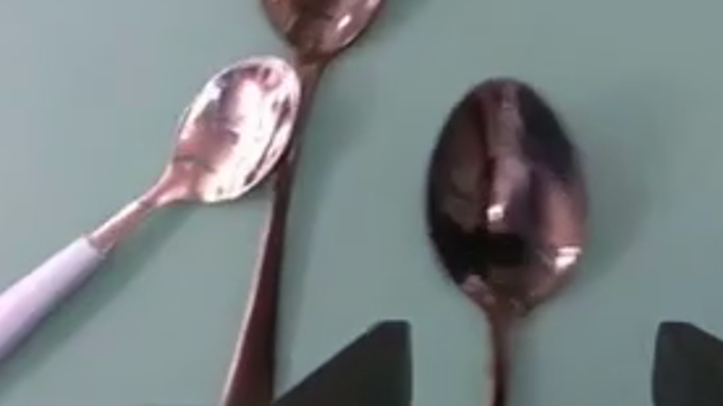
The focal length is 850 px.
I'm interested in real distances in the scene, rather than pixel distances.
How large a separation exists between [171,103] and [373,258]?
0.237ft

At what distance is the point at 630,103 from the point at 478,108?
0.130ft

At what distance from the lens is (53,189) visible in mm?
250

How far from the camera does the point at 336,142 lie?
0.226 m

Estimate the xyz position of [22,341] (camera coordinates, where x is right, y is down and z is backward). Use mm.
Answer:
(-94, 39, -249)

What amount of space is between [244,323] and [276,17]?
82 mm

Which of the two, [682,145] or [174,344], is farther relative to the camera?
[174,344]

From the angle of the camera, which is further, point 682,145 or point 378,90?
point 378,90

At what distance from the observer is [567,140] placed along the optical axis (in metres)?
0.193

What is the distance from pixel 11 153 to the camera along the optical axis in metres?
0.255

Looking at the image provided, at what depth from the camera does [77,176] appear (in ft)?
0.814

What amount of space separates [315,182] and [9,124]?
0.311ft

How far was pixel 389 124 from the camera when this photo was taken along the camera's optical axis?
22.2 centimetres

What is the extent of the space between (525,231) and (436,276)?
0.029m

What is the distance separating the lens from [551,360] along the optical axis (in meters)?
0.204

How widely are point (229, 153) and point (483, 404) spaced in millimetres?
94

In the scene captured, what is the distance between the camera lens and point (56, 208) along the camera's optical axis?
0.249m

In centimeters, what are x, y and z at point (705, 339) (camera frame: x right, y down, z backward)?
(4.1, 1.6, -9.6)

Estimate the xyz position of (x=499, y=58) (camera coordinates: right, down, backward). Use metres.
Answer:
(0.036, -0.037, -0.215)

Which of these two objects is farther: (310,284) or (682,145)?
(310,284)

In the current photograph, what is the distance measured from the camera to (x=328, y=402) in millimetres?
81
